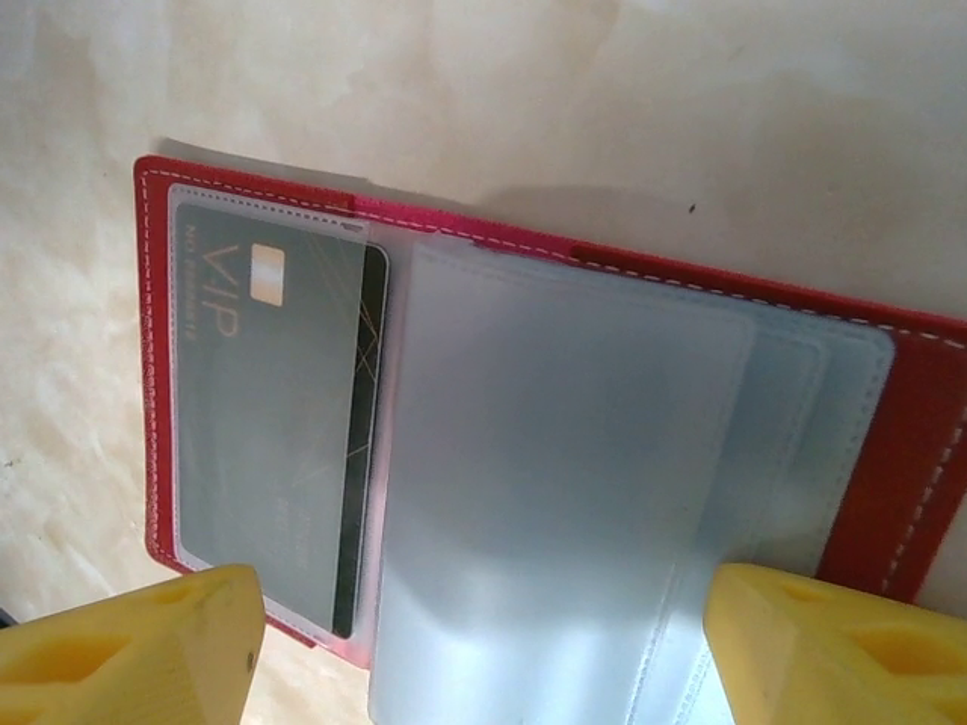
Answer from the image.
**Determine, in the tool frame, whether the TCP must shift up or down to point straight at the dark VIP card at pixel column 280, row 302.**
up

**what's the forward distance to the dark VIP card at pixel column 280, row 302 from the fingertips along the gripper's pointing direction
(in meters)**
0.043 m

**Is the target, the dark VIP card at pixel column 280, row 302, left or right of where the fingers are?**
left

